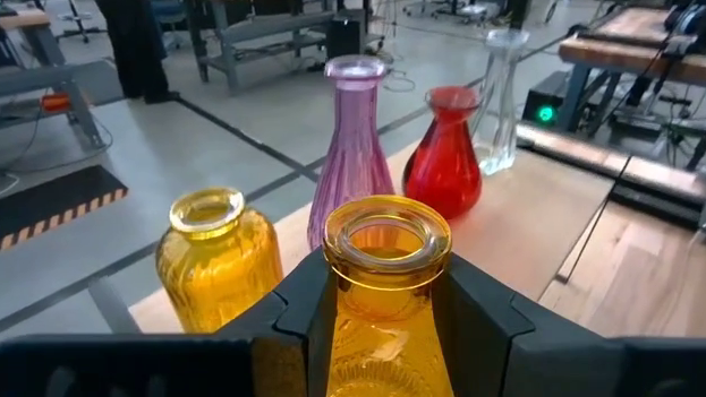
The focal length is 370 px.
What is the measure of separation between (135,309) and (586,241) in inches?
20.80

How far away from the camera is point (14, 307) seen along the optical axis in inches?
56.81

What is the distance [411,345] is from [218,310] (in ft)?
0.387

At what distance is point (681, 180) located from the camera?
1.995 ft

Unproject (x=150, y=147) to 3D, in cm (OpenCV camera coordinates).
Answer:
(-138.7, -34.9, 250.4)

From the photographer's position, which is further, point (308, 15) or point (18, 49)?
point (308, 15)

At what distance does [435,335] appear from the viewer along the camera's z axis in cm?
9.4

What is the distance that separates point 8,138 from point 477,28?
5155 mm

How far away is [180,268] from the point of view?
169mm

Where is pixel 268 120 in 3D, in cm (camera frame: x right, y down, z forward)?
(-65.4, -60.2, 283.4)

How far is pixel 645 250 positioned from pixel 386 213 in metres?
0.552

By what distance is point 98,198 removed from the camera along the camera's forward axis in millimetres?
2001

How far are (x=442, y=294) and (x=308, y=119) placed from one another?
285.3 cm

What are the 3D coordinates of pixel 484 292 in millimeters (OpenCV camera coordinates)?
(27, 19, 76)

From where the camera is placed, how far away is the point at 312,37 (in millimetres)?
3764

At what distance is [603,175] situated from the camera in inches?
24.22

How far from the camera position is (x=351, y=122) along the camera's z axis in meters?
0.206

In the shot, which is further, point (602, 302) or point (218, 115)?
point (218, 115)

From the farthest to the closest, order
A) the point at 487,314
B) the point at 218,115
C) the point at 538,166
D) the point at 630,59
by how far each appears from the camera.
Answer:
the point at 218,115, the point at 630,59, the point at 538,166, the point at 487,314

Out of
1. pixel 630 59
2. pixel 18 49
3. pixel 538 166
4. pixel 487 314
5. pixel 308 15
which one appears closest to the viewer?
pixel 487 314

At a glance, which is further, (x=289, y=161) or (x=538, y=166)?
(x=289, y=161)

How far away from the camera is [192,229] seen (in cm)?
16.3

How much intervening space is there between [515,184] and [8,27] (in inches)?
112.27
